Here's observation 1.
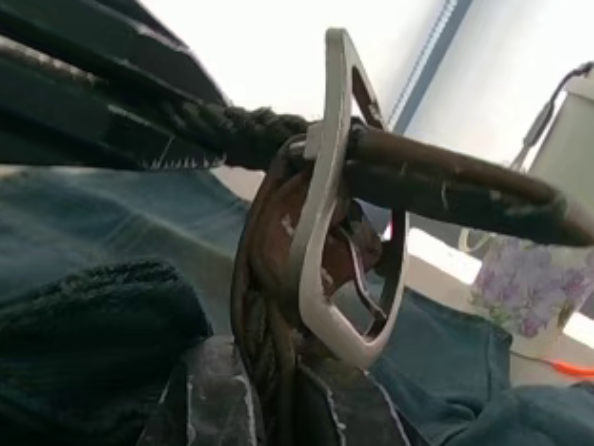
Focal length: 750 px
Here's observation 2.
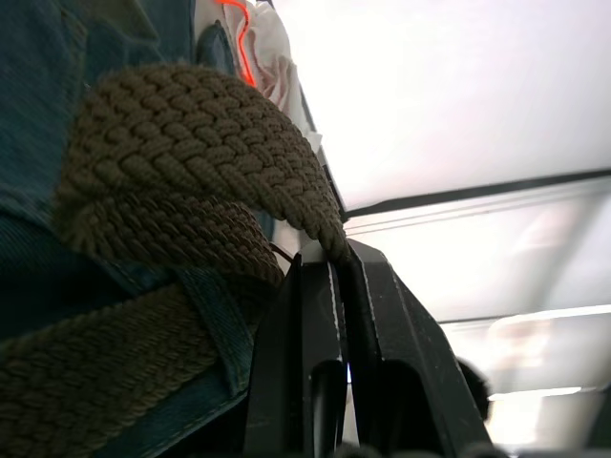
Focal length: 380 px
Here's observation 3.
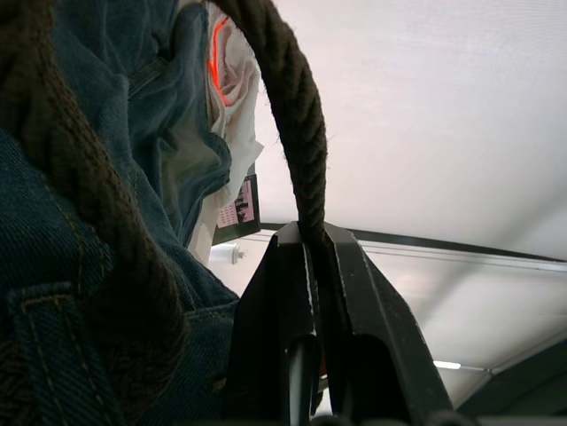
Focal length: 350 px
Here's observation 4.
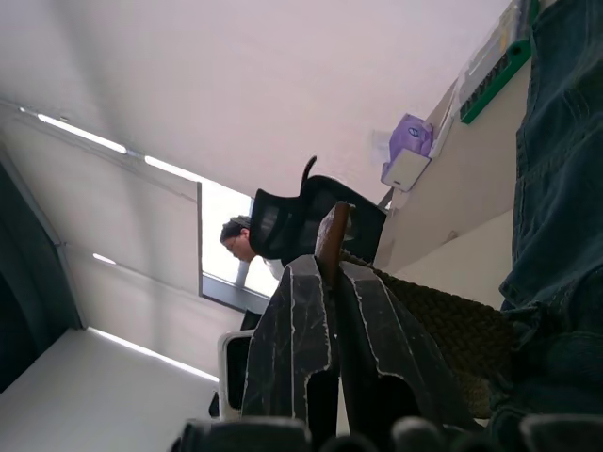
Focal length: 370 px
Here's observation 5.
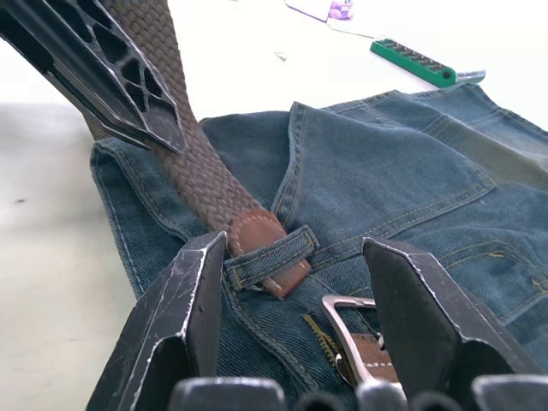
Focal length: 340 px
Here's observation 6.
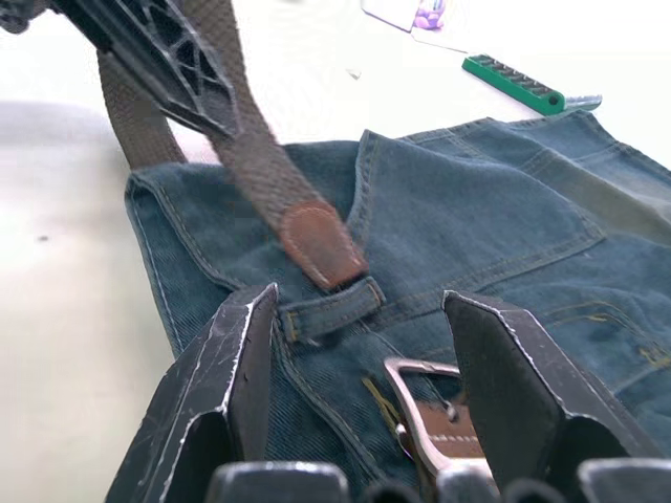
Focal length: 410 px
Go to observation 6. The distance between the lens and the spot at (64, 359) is 5.3in.
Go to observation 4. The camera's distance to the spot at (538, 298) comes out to 9.3in.
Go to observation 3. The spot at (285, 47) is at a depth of 2.4in.
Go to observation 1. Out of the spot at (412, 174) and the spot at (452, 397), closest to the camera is the spot at (412, 174).
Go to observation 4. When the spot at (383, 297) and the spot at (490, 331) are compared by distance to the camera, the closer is the spot at (383, 297).
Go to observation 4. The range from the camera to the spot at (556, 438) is 1.9in.
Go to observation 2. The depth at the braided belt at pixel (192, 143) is 2.7in.
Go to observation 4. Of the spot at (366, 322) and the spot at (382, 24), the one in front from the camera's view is the spot at (366, 322).
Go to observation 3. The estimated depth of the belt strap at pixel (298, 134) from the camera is 2.7in.
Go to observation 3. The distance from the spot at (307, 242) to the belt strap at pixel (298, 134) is 1.1in.
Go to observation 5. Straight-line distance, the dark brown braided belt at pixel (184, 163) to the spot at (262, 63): 10.6in.
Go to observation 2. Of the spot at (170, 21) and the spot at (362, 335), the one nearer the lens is the spot at (362, 335).
